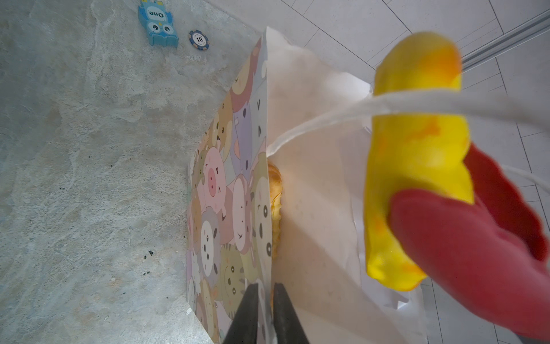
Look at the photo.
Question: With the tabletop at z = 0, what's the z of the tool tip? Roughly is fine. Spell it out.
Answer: Two hundred fifty-three millimetres.

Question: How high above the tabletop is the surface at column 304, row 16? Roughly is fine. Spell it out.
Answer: Forty-four millimetres.

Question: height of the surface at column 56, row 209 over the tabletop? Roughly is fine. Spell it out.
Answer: Zero millimetres.

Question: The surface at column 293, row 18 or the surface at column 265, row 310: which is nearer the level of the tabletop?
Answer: The surface at column 293, row 18.

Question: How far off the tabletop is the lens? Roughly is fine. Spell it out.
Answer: Three hundred forty-one millimetres.

